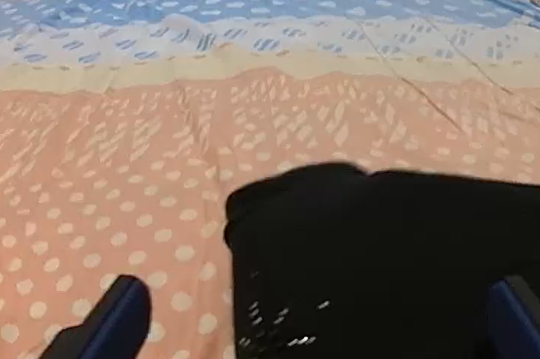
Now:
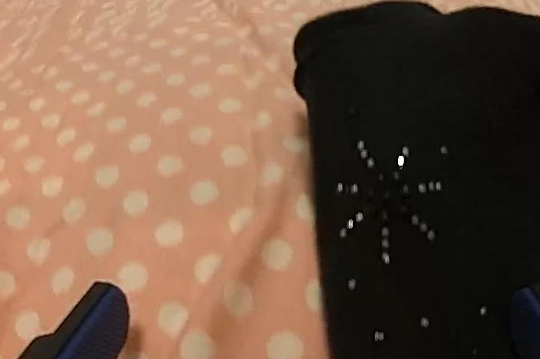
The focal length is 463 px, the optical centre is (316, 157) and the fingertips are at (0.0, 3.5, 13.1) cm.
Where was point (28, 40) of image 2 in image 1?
[29, 155]
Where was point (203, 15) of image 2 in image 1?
[180, 149]
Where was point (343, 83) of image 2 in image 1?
[250, 249]
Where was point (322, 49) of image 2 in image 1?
[240, 217]
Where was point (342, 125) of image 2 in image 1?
[247, 286]
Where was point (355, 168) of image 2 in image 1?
[247, 325]
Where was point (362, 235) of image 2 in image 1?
out of view
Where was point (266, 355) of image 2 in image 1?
out of view
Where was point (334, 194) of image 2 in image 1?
[240, 346]
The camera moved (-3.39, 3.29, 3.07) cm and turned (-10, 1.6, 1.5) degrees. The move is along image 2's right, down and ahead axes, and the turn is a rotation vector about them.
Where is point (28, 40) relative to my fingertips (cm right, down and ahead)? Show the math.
Match in image 1: (29, 155)
Lens distortion: too large to triangulate
Estimated depth: about 26.5 cm
Right of the camera: about -19.7 cm
Down from the camera: about -8.0 cm
Offset = (right, down, depth) - fingertips = (-19.7, -8.0, 26.5) - (0.0, 3.5, 13.1) = (-19.7, -11.5, 13.4) cm
Between the fingers? no
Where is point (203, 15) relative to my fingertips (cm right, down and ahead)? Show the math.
Match in image 1: (180, 149)
Lens distortion: too large to triangulate
Estimated depth: about 27.9 cm
Right of the camera: about -7.2 cm
Down from the camera: about -9.1 cm
Offset = (right, down, depth) - fingertips = (-7.2, -9.1, 27.9) - (0.0, 3.5, 13.1) = (-7.2, -12.6, 14.8) cm
Between the fingers? no
